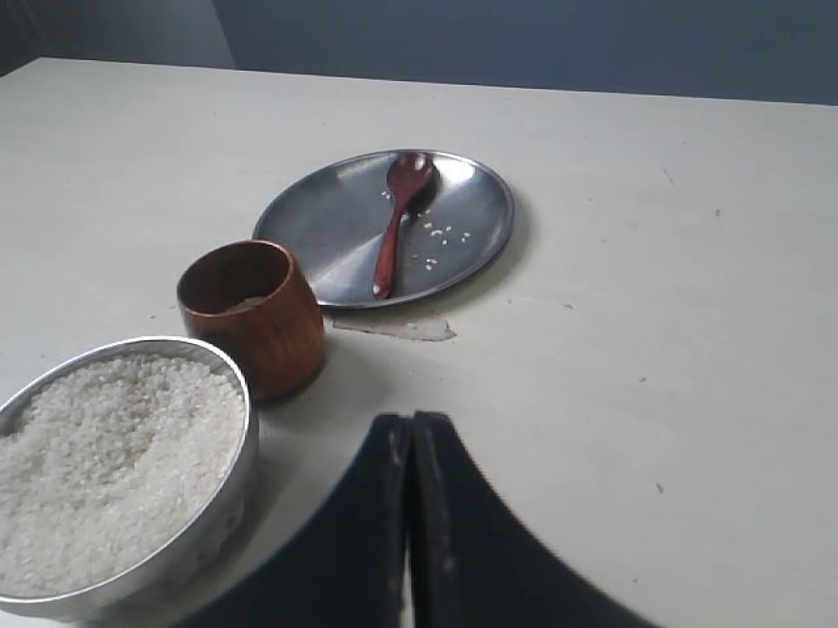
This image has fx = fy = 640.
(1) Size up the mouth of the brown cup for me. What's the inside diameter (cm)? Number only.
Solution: 6.2
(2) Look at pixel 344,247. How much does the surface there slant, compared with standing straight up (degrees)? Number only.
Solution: 87
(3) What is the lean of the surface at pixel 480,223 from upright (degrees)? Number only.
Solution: 73
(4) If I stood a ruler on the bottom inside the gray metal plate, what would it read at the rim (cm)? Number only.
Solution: 1.5
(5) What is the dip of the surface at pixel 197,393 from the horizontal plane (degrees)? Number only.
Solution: 27
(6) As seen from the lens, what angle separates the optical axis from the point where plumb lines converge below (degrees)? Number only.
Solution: 47
